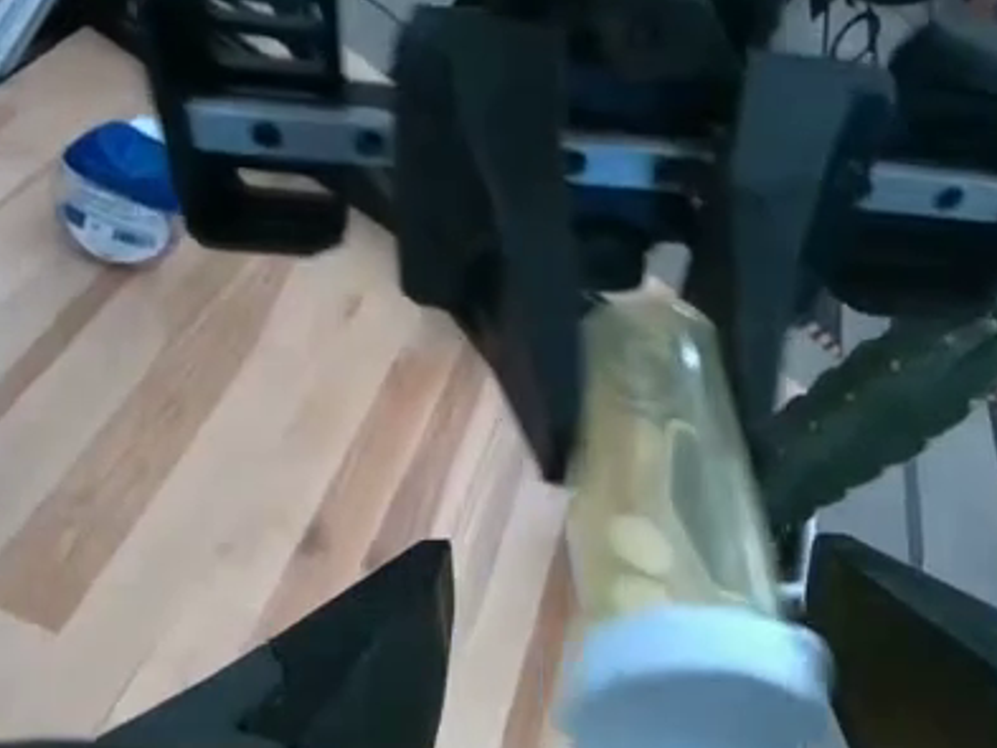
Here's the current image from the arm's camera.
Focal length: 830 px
I need to line up with the white cap at pixel 698,680. How far sideways?
Right: 0.003 m.

